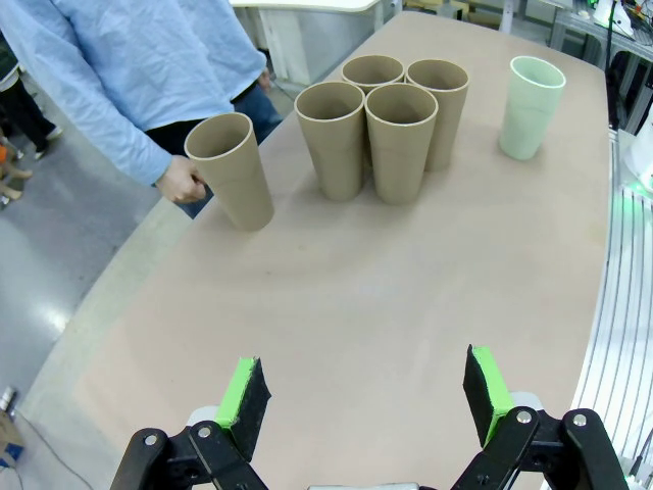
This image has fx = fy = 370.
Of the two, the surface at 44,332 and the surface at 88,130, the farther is the surface at 44,332.
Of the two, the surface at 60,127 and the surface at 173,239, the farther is the surface at 60,127.
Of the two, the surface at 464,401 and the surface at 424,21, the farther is the surface at 424,21.
